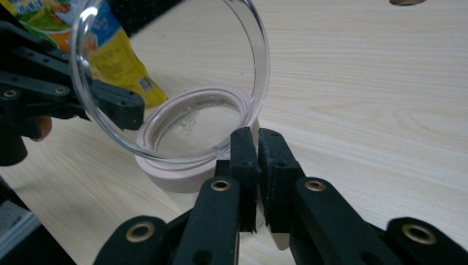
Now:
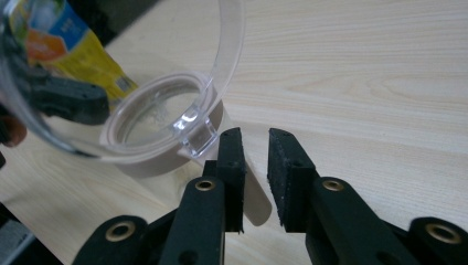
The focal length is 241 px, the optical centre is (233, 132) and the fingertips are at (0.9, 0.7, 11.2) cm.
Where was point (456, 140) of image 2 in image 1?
out of view
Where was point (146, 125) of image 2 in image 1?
[175, 133]
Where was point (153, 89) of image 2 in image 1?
[188, 101]
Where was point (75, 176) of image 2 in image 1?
[89, 171]
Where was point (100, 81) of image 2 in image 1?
[124, 79]
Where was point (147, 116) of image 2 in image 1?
[176, 125]
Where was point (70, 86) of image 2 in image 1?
[109, 91]
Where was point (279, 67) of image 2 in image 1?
[305, 86]
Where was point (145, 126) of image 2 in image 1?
[174, 134]
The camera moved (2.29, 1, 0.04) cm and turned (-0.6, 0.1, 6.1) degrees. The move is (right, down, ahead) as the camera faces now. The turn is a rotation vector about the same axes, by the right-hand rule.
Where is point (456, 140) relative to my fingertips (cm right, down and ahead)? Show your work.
In image 1: out of view, so can't triangulate
Depth ≈ 16.8 cm
Right of the camera ≈ 15.7 cm
Down from the camera ≈ 0.6 cm
Offset = (right, down, depth) - fingertips = (15.7, 0.6, 16.8) - (0.9, 0.7, 11.2) = (14.8, -0.1, 5.6) cm
Is that point where the fingertips would close? no
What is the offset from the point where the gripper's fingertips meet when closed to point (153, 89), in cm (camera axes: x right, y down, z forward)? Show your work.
In image 1: (188, 101)
Lens distortion: small
With the camera's turn undone = (188, 101) rotated by (0.6, -0.1, -6.1) degrees = (184, 103)
Shift in x = 184 - 153 = 31 px
Pixels from centre = 184 - 233 = -49 px
Depth = (focal length · move right - pixels from centre · move ahead) / shift = (241 · 2.29 - (-49) · 0.04) / 31 = (551.89 - (-1.96)) / 31 = 553.85 / 31 = 17.9 cm
Right of the camera = (x - centre x) · depth / focal length = (153 - 233) · 17.9 / 241 = -5.9 cm
Down from the camera = (y - centre y) · depth / focal length = (89 - 132) · 17.9 / 241 = -3.2 cm
Offset = (right, down, depth) - fingertips = (-5.9, -3.2, 17.9) - (0.9, 0.7, 11.2) = (-6.8, -3.9, 6.7) cm
Is that point where the fingertips would close? no
